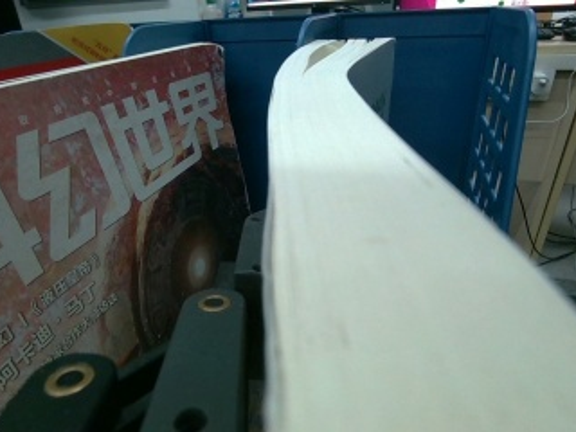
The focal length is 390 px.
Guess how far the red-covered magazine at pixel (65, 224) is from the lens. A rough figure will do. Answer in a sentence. The red-covered magazine at pixel (65, 224) is at a depth of 13 centimetres.
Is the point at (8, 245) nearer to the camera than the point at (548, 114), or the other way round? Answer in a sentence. Of the point at (548, 114) and the point at (8, 245), the lower depth value goes to the point at (8, 245).
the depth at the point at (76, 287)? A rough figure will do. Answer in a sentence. The z-distance from the camera to the point at (76, 287) is 13 centimetres.
